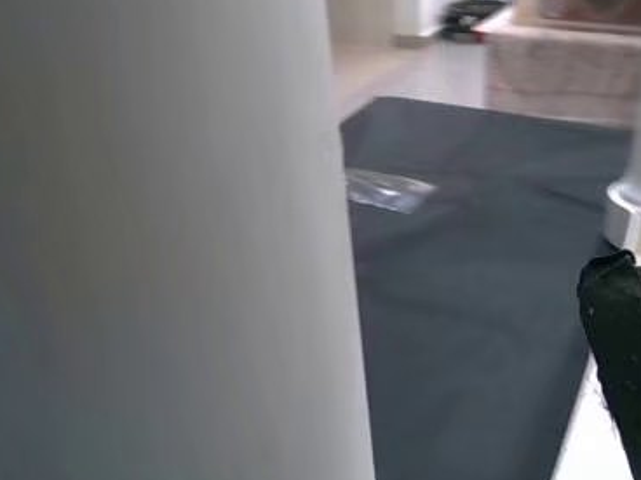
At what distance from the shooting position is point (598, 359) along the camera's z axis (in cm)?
9.3

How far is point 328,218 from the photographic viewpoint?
0.214 feet

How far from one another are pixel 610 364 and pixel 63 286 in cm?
6.8

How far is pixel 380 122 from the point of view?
78.1 centimetres

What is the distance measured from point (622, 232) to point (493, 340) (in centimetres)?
14.0

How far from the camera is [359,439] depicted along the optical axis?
0.250ft

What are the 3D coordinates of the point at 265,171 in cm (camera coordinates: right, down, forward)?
(-0.4, -0.6, 5.6)

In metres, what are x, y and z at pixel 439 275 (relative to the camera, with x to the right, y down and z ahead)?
(0.086, 0.026, 0.509)

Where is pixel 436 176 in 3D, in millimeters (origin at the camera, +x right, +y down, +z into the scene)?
(108, -60, 656)

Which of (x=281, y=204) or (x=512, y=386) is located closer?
(x=281, y=204)

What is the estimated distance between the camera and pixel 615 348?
0.290 feet

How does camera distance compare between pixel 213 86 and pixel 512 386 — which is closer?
pixel 213 86

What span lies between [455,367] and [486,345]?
0.102 feet

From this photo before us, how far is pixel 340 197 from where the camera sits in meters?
0.069

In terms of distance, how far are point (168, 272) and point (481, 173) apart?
0.630m

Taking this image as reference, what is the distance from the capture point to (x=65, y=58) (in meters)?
0.047

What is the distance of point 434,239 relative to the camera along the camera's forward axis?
0.555 m

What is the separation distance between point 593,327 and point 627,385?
0.010 meters

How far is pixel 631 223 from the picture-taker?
0.501m
